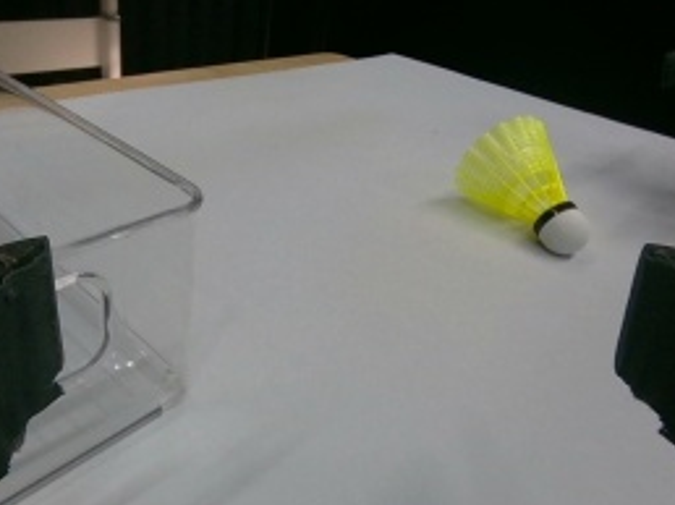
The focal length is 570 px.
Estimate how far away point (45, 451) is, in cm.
15.9
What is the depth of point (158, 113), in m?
0.443
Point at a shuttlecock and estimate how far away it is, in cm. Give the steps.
Position in the image: (524, 179)
Opposite edges: (483, 211), (560, 178)
Span in the image = sqrt((560 - 483)^2 + (211 - 178)^2) = 84 px
True span ≈ 4.9 cm
Depth = focal length * true span / span in the image = 570 * 4.9 / 84 = 33.2 cm
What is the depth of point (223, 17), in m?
1.484
